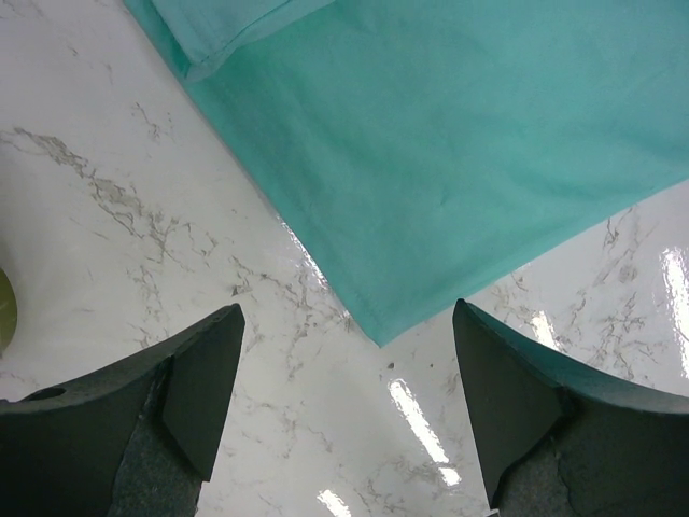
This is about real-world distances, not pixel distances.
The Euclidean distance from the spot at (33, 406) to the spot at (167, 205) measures 18.1 cm.
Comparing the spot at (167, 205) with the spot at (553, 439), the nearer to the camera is the spot at (553, 439).
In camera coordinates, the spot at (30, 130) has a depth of 20.7 cm.
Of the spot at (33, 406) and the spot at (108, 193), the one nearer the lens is the spot at (33, 406).
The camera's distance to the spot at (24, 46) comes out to 19.3 cm.
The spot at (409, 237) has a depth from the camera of 24.4 cm.
